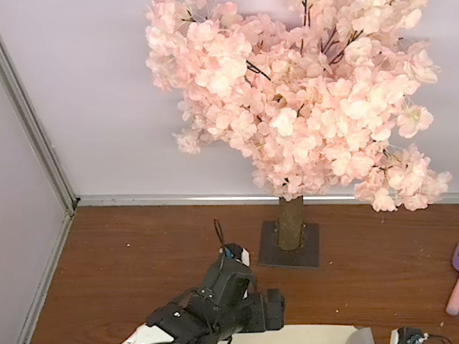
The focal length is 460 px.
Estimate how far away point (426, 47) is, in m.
0.813
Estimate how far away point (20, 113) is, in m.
1.027
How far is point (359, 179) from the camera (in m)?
0.764
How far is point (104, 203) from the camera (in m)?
1.270
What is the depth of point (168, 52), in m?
0.638
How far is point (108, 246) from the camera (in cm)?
115.8
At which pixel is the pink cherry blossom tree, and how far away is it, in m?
(322, 91), 0.659 m
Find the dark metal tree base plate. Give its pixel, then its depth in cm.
(270, 252), 112.5 cm
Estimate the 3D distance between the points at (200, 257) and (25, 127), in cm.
49.3
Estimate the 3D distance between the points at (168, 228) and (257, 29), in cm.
56.3
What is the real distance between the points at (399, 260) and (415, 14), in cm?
59.1
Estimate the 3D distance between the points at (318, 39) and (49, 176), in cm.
75.4
